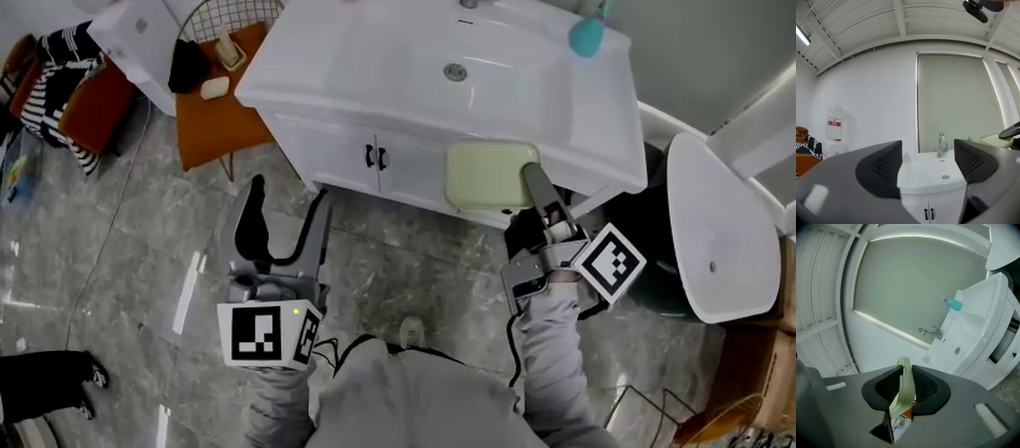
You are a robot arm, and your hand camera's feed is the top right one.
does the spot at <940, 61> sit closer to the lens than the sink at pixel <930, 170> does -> No.
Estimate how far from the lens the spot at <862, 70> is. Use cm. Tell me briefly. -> The spot at <862, 70> sits 130.7 centimeters from the camera.
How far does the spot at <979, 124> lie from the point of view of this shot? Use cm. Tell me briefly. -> The distance between the lens and the spot at <979, 124> is 81.3 centimeters.
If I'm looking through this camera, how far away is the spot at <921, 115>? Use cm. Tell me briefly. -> The range from the camera to the spot at <921, 115> is 103.1 centimeters.
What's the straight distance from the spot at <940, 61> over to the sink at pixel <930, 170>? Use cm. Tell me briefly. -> As the crow flies, the spot at <940, 61> to the sink at pixel <930, 170> is 162.8 centimeters.
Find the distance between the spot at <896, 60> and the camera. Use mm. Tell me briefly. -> In camera coordinates, the spot at <896, 60> has a depth of 1199 millimeters.
